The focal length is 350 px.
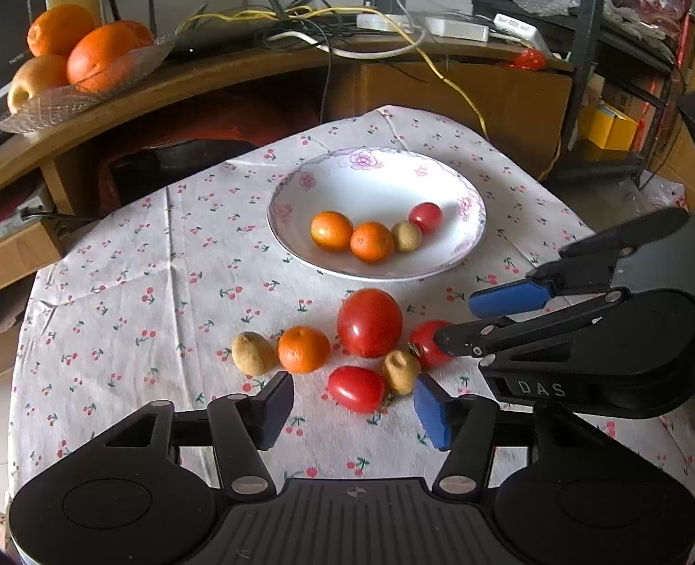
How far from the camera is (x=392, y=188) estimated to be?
340 mm

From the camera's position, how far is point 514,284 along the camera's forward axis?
18.4cm

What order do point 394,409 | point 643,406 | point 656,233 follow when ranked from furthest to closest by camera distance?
point 394,409
point 656,233
point 643,406

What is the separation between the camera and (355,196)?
13.18 inches

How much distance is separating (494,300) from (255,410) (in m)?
0.152

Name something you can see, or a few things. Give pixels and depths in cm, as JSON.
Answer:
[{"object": "small red tomato", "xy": [425, 217], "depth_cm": 28.0}, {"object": "metal rack", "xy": [588, 52], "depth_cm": 46.1}, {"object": "wooden shelf", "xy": [263, 71], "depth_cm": 34.3}, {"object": "large tomato", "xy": [369, 323], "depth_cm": 20.2}, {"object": "white flowered plate", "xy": [475, 226], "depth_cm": 27.1}, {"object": "tan fruit", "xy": [406, 236], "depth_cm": 26.7}]

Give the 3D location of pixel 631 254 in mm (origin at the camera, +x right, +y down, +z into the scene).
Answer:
(128, -14, 121)

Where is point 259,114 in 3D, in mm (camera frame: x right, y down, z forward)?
(-122, -233, 439)

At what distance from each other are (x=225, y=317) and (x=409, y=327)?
0.135 meters

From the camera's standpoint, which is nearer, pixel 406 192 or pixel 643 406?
pixel 643 406

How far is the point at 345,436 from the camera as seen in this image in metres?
0.193

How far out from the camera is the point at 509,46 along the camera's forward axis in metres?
0.491

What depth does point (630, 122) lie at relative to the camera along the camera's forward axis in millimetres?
754

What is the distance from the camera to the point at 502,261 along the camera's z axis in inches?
11.11

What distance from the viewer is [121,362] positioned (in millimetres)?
223

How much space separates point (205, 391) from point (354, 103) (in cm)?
42.0

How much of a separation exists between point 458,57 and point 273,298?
445 millimetres

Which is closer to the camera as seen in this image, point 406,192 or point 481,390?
point 481,390
